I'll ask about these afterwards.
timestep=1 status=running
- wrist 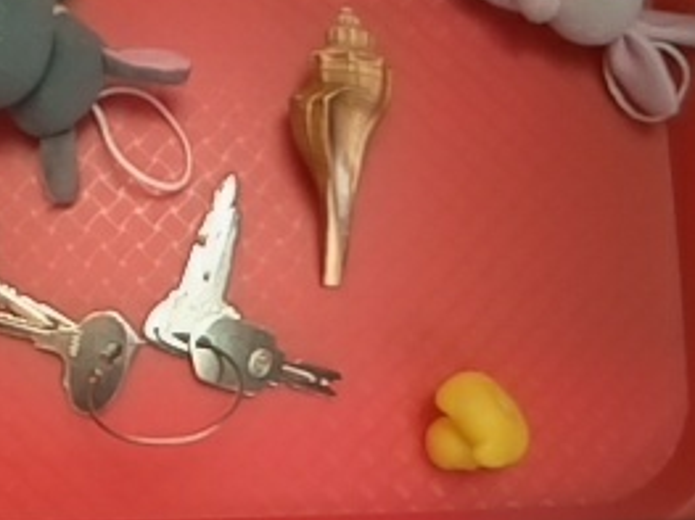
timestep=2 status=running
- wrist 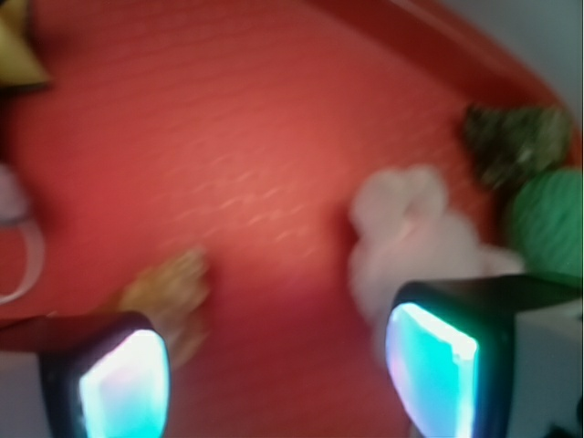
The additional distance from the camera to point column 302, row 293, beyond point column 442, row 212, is 2.5 centimetres.
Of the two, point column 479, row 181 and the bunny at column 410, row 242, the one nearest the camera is the bunny at column 410, row 242.
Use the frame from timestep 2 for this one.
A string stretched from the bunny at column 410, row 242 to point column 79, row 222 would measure 10.6 centimetres.
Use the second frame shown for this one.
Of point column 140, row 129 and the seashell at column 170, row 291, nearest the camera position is the seashell at column 170, row 291.
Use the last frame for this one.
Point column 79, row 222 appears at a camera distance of 10.1 centimetres.
